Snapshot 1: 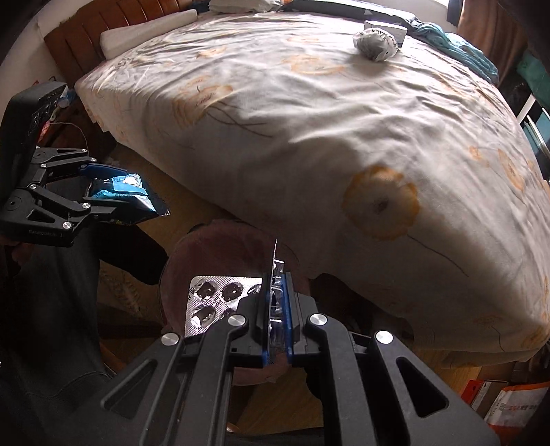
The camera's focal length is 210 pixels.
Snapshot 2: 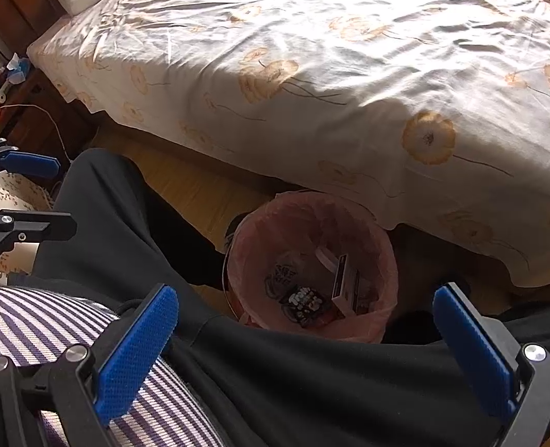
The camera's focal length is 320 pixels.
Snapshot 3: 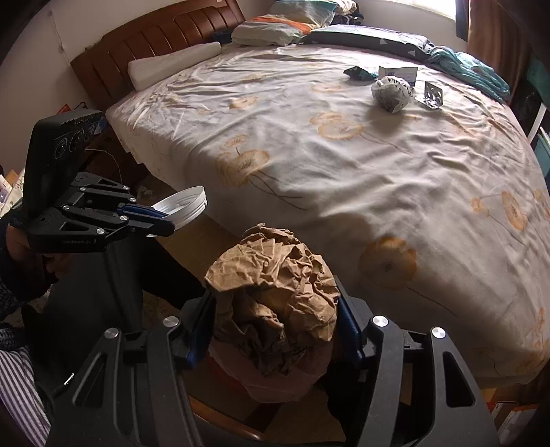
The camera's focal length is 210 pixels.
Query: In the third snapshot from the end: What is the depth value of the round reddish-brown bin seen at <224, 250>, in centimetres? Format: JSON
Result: {"answer_cm": 45.7}
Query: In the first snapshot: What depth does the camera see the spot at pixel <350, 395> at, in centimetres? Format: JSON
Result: {"answer_cm": 4.1}
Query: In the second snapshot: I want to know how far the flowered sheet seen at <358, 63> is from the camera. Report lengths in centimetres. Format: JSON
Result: {"answer_cm": 37.9}
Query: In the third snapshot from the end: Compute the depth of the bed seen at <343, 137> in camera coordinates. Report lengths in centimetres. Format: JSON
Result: {"answer_cm": 15.9}
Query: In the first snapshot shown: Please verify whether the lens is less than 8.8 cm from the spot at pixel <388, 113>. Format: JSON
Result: {"answer": false}
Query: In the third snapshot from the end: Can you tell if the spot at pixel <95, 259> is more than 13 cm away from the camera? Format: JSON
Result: {"answer": true}
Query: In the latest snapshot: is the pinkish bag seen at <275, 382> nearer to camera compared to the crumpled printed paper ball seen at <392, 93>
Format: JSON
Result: {"answer": false}
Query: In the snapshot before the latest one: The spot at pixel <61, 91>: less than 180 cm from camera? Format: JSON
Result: {"answer": true}
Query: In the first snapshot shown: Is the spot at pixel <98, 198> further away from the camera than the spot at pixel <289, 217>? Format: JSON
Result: {"answer": false}
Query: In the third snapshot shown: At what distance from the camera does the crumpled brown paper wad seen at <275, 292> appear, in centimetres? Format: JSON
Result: {"answer_cm": 8.7}
